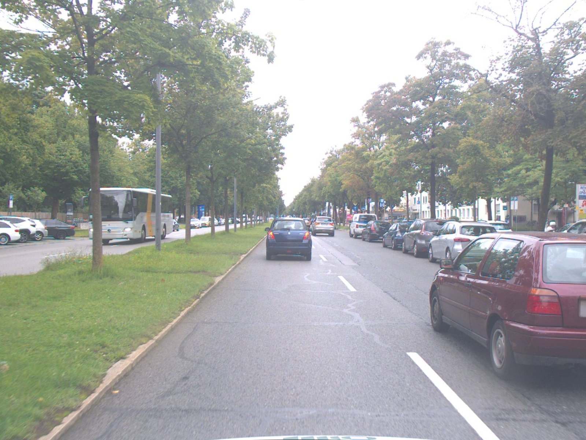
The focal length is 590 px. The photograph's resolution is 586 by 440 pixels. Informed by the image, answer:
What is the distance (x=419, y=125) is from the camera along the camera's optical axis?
115 ft

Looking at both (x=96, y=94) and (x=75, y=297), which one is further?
(x=96, y=94)

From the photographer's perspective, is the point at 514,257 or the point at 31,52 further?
the point at 31,52

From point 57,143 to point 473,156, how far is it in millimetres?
44727

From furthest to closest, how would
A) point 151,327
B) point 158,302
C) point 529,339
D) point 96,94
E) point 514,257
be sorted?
point 96,94 → point 158,302 → point 151,327 → point 514,257 → point 529,339

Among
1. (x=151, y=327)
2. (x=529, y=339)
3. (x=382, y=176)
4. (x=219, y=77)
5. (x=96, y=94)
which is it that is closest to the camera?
(x=529, y=339)

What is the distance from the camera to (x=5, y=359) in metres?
5.52

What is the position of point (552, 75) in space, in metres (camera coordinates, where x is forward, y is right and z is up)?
(18.43, 8.12, 4.31)

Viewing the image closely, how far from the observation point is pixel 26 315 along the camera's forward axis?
794 cm

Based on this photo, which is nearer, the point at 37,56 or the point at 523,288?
the point at 523,288

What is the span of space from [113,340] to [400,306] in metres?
5.61

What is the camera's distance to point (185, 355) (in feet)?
21.8

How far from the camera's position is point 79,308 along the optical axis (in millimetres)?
8700

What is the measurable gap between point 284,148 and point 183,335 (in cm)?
3265

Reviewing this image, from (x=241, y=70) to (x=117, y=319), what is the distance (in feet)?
21.1

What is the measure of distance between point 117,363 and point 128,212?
33677 millimetres

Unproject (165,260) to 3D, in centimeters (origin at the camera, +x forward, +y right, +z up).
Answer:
(1701, -366, -112)

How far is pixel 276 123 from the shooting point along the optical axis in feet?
131

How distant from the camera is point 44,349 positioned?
19.7 feet

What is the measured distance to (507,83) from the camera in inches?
762

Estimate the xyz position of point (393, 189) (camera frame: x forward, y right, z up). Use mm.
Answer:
(47312, 8078, 2371)

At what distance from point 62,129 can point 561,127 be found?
167ft

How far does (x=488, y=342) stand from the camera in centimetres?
611
